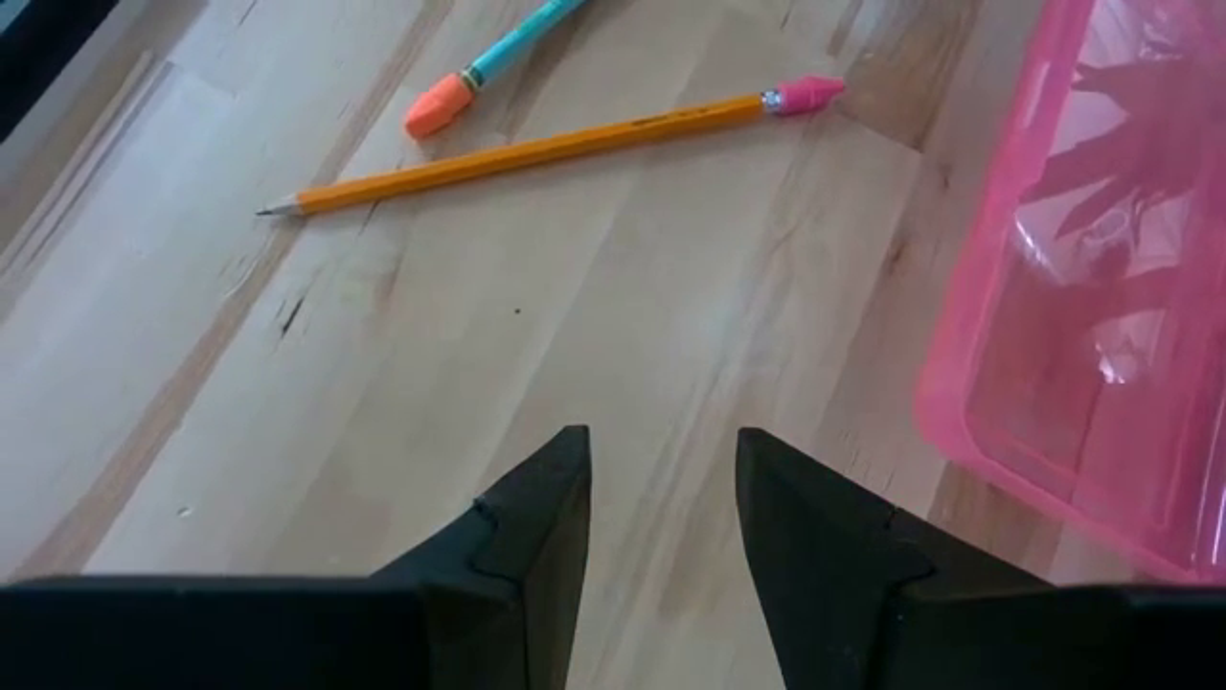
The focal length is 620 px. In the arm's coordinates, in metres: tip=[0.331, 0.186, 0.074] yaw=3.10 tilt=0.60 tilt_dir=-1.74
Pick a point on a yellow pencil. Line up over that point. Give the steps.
Yellow pencil: pixel (537, 148)
Spot straight below the gripper: (629, 478)
Gap right in the picture ≈ -0.030 m
Gap up in the picture ≈ 0.105 m
Picture right, in the arm's axes = (cos(yaw), sin(yaw)) = (cos(3.10), sin(3.10)) = (-0.999, 0.042)
Picture up, in the arm's axes = (-sin(yaw), cos(yaw)) = (-0.042, -0.999)
Move = gap right * picture right + gap up * picture up = -0.030 * (-0.999, 0.042) + 0.105 * (-0.042, -0.999) = (0.026, -0.106) m
Goal = tip + move = (0.331, 0.186) + (0.026, -0.106) = (0.357, 0.080) m
Length of the move = sqrt(0.026^2 + (-0.106)^2) = 0.109 m
Already lined up (within 0.02 m)? 0.109 >= 0.02, so no
